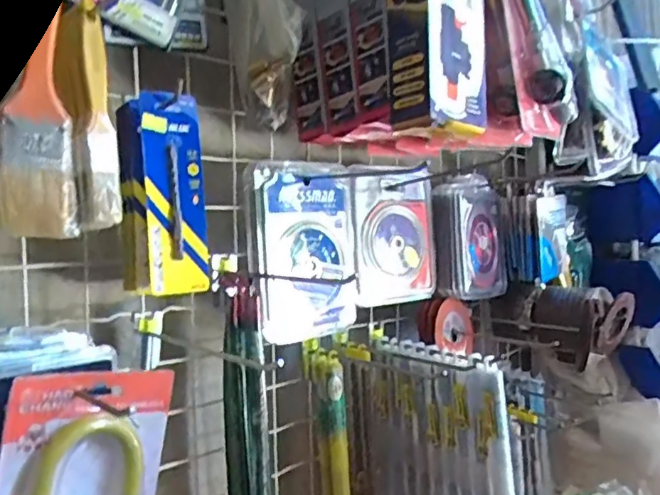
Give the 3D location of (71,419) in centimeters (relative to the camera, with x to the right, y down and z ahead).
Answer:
(-16.3, 10.9, 35.0)

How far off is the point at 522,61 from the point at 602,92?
26.9 centimetres

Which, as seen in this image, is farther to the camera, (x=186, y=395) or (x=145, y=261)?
(x=186, y=395)

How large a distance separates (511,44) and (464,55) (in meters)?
0.105

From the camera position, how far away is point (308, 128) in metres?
0.588

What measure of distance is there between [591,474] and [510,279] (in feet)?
1.143

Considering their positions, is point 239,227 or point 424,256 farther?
point 424,256

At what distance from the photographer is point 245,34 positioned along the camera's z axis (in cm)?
53.2

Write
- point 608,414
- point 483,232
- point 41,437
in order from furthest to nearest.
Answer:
point 608,414 > point 483,232 > point 41,437

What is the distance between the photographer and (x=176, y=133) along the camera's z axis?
1.530 ft

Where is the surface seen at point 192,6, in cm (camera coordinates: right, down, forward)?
(-13.2, -23.1, 53.2)

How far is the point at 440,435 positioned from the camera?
63.6 centimetres

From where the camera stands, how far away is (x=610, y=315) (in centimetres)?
80.7

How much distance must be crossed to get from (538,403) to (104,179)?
2.190 feet

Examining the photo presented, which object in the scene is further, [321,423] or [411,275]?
[411,275]

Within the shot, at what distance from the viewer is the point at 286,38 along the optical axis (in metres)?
0.498

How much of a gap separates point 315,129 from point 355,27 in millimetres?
108

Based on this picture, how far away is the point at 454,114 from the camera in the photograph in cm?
49.6

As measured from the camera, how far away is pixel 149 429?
0.391 meters

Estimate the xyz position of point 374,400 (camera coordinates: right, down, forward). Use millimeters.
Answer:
(56, 193, 702)

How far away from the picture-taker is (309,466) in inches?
25.79

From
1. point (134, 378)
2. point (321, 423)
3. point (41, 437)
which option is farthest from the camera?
point (321, 423)

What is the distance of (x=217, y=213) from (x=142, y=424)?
0.821 feet
